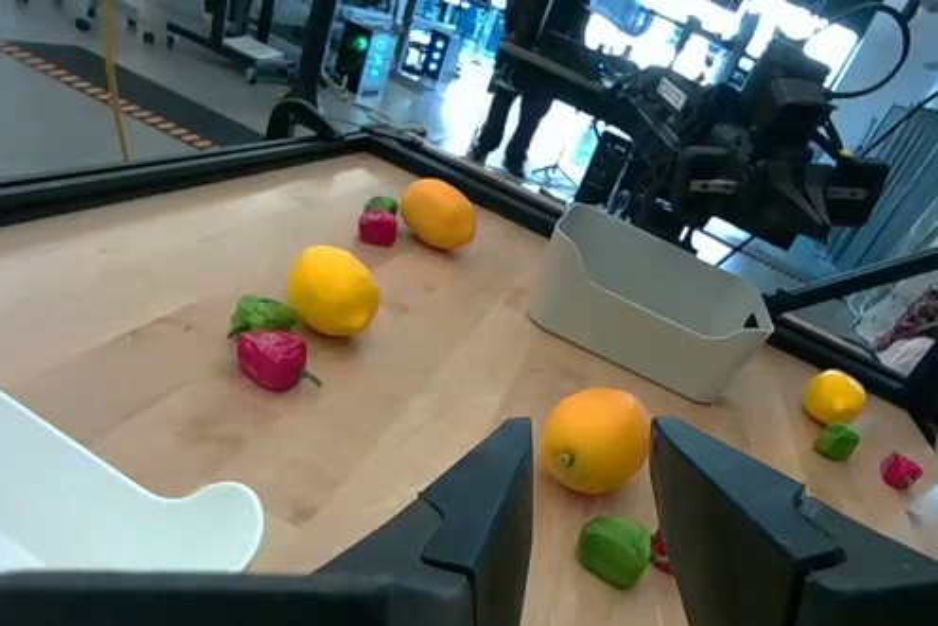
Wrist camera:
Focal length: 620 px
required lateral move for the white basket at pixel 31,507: left
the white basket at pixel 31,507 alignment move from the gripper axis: 16.5 centimetres left / 5.4 centimetres down
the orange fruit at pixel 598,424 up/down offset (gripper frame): 9.4 centimetres down
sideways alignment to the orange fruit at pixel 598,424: 2.3 centimetres right
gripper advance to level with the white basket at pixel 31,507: 6.1 centimetres
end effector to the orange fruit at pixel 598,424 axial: 19.6 centimetres
